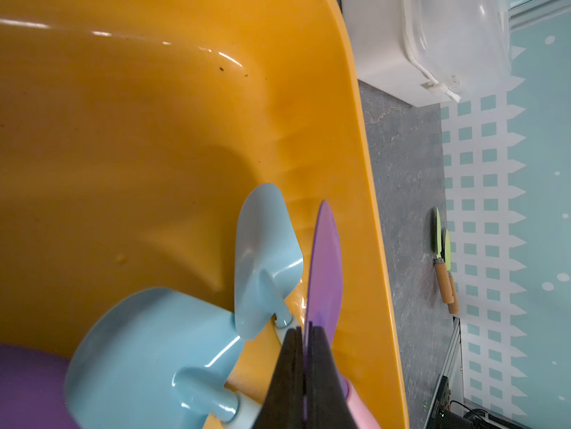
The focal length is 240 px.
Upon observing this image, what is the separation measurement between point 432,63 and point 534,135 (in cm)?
50.5

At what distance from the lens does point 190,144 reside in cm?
13.7

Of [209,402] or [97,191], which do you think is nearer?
[97,191]

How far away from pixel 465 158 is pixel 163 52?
739 millimetres

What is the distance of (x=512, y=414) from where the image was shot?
663 millimetres

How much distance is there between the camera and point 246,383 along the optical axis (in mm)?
165

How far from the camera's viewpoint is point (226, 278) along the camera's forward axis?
0.154 metres

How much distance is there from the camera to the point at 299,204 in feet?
0.613

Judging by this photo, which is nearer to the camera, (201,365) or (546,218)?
(201,365)

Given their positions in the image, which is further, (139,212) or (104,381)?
(139,212)

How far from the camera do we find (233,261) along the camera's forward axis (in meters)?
0.157

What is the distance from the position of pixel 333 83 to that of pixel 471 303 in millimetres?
819

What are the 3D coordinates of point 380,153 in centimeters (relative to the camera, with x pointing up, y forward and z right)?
(8.0, 32.4, 13.4)

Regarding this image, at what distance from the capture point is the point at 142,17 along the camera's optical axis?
11.0 centimetres

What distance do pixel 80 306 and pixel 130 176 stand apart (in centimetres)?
5.5

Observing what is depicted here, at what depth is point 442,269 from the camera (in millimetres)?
501

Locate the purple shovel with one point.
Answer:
(324, 267)

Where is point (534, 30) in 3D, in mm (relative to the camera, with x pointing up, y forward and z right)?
(375, 472, 544)
